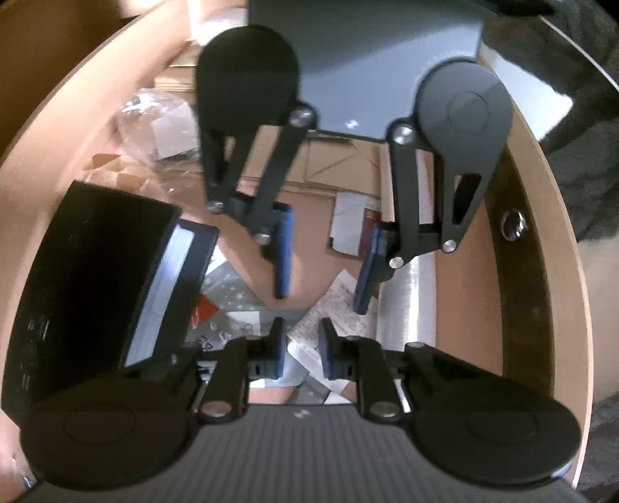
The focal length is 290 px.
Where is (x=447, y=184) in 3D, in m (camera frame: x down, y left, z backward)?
(-0.026, -0.051, -0.089)

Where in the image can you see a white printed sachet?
[332, 310]

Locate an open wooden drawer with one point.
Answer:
(541,271)

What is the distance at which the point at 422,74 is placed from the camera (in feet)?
0.213

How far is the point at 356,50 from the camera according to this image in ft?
0.208

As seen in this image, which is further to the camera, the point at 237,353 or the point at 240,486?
the point at 237,353

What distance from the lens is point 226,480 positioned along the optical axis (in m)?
0.037

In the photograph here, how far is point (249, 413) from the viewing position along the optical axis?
0.192ft

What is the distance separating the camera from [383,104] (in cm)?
7.5

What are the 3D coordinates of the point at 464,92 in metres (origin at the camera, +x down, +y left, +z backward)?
(-0.049, -0.048, -0.064)

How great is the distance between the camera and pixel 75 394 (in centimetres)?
5.1

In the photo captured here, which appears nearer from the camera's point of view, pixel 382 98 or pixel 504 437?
pixel 504 437

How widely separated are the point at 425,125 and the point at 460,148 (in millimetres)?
15

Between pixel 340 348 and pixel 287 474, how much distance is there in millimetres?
70

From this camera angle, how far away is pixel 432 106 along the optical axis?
70 mm

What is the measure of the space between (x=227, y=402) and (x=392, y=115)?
3.62 inches

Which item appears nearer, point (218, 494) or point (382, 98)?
point (218, 494)

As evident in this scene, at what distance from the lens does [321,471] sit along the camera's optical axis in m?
0.041

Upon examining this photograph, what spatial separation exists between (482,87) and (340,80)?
43mm
